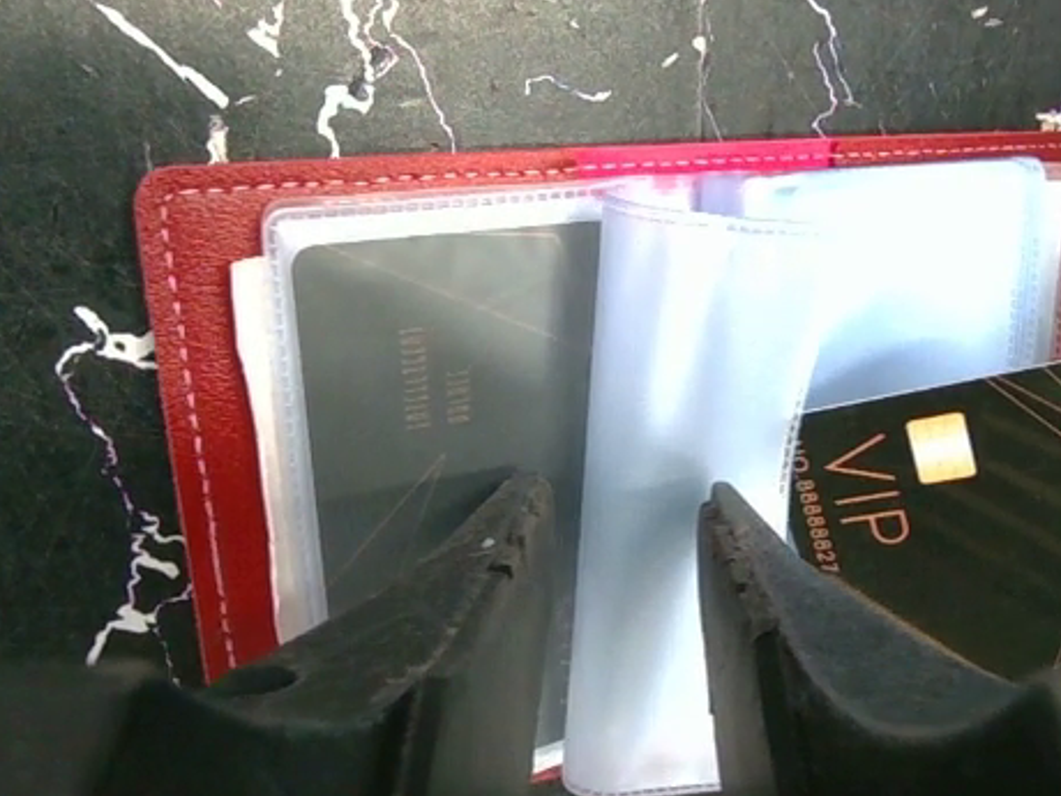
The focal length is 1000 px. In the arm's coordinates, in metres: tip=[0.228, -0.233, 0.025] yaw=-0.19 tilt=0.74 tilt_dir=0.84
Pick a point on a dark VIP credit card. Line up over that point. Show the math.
Dark VIP credit card: at (974, 511)
Going straight down, the gripper lands at: (618, 502)
Error right in the picture ~ 0.048 m
Error up in the picture ~ -0.001 m
Picture right, in the arm's axes = (cos(yaw), sin(yaw)) = (cos(-0.19), sin(-0.19)) = (0.982, -0.189)
Picture up, in the arm's axes = (-sin(yaw), cos(yaw)) = (0.189, 0.982)
Move = error right * picture right + error up * picture up = 0.048 * (0.982, -0.189) + (-0.001) * (0.189, 0.982) = (0.047, -0.010) m
Goal = tip + move = (0.228, -0.233) + (0.047, -0.010) = (0.275, -0.243) m
Length of the move = sqrt(0.047**2 + (-0.010)**2) = 0.048 m
Lined up already (within 0.02 m)? 0.048 >= 0.02, so no
